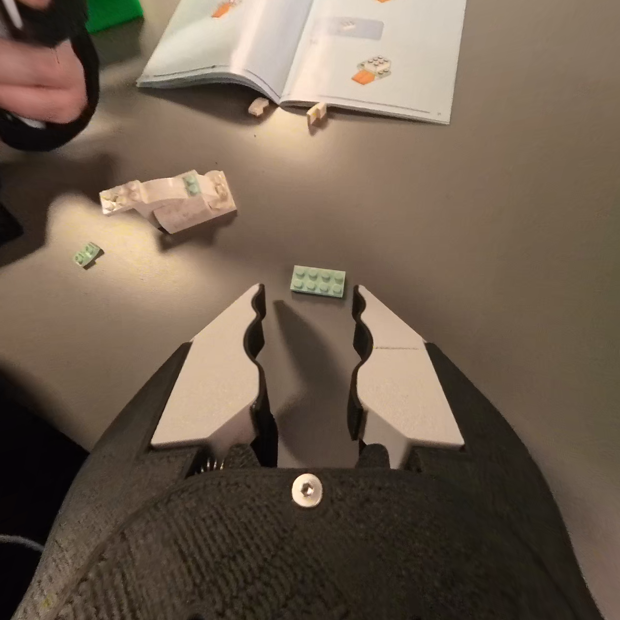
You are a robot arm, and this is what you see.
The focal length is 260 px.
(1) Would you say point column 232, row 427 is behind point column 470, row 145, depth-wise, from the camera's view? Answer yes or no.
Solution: No
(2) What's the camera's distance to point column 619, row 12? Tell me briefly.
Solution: Around 202 millimeters.
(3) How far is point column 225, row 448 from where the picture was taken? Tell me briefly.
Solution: Depth: 65 millimeters.
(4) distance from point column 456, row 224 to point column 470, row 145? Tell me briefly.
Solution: Looks like 63 millimeters.
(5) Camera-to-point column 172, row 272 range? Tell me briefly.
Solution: 170 millimeters or so.
